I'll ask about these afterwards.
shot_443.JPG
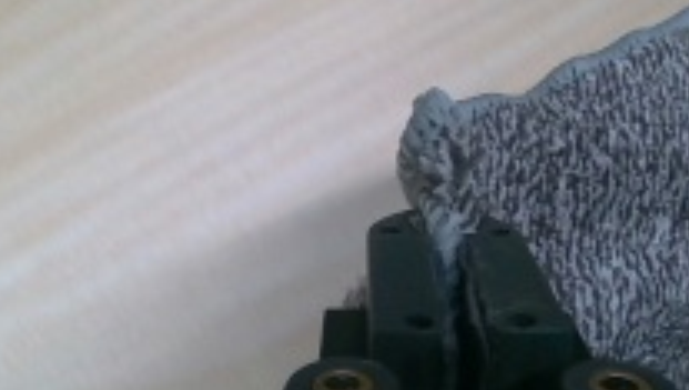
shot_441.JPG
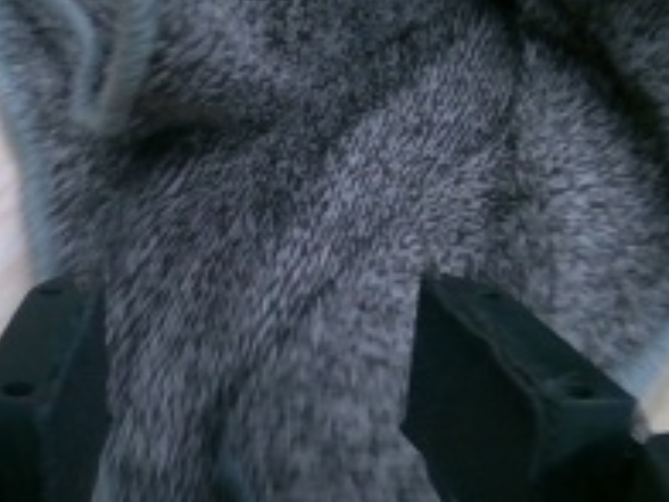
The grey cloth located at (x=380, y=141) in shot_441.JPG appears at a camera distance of 0.179 m.
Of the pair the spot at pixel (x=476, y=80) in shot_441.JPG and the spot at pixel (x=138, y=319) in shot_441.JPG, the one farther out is the spot at pixel (x=476, y=80) in shot_441.JPG.
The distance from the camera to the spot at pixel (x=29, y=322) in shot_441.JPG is 0.081 m.
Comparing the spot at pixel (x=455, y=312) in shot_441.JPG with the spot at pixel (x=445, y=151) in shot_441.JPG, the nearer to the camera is the spot at pixel (x=455, y=312) in shot_441.JPG.
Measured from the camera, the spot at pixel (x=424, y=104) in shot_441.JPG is 0.186 m away.
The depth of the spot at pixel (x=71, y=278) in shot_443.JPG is 0.151 m.
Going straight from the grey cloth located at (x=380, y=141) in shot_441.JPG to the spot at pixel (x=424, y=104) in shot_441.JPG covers 0.016 m.
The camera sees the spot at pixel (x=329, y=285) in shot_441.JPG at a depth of 0.161 m.
